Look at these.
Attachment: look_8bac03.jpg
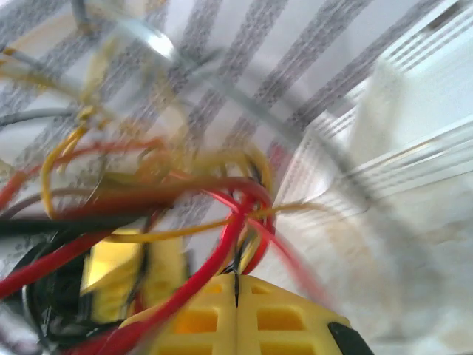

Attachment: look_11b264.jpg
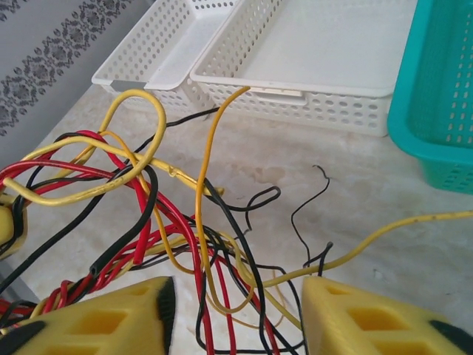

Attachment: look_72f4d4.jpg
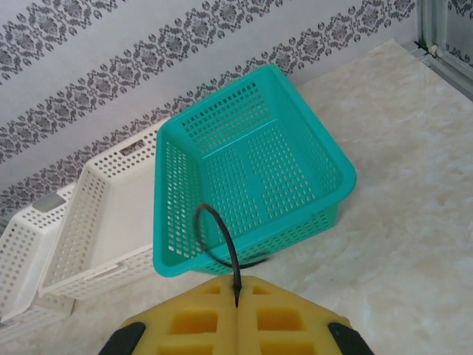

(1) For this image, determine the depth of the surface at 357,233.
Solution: about 37.7 cm
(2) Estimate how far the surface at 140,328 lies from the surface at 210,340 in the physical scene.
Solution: about 1.6 cm
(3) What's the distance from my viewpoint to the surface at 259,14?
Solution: about 53.6 cm
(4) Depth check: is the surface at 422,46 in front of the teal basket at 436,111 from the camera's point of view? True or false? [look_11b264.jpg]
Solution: true
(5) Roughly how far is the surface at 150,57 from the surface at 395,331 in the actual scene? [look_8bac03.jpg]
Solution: about 91.0 cm
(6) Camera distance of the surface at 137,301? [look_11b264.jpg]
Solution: about 7.3 cm
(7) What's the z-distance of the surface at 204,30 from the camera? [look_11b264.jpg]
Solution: about 58.8 cm
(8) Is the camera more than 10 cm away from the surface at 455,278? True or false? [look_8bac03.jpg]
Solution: true
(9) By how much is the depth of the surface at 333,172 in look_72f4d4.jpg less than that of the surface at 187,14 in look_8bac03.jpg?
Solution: 44.4 cm
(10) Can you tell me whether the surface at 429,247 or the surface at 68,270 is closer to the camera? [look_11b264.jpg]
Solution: the surface at 429,247
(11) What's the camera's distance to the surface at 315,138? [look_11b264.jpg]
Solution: about 36.1 cm
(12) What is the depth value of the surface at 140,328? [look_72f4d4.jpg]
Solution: about 6.1 cm
